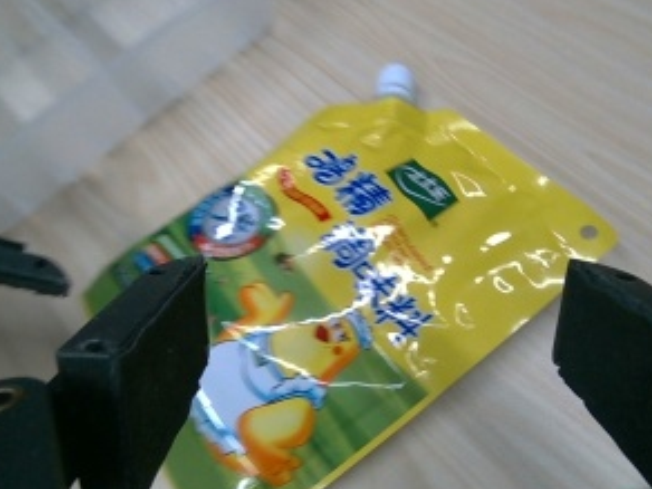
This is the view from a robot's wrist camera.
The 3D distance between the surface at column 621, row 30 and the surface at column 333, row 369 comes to 246 mm.
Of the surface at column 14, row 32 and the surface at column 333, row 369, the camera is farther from the surface at column 14, row 32.
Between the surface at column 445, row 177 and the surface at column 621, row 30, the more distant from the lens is the surface at column 621, row 30.
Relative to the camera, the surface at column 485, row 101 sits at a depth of 259 mm.
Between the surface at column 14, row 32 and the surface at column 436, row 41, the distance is 270 mm.
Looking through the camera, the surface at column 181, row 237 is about 222 mm away.
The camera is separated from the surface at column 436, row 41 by 282 mm.
